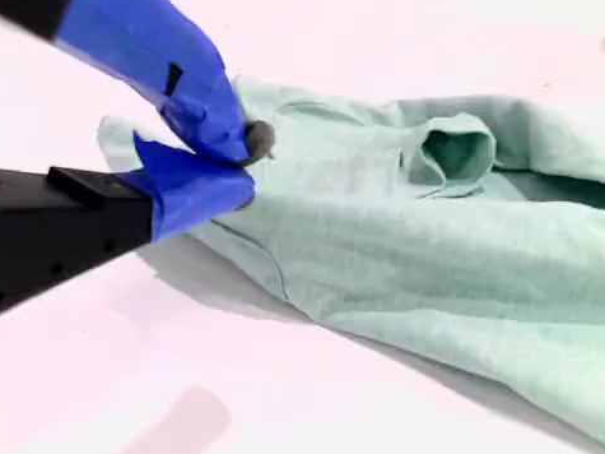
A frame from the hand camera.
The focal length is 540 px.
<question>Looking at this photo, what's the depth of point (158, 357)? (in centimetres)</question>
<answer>15.7 centimetres</answer>
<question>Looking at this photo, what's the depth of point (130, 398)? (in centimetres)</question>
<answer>14.6 centimetres</answer>
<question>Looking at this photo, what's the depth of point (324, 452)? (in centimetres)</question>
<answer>12.6 centimetres</answer>
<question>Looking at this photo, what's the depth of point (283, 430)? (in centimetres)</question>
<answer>13.2 centimetres</answer>
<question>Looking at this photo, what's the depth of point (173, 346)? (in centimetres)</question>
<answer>16.0 centimetres</answer>
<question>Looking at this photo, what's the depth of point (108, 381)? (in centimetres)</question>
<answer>15.2 centimetres</answer>
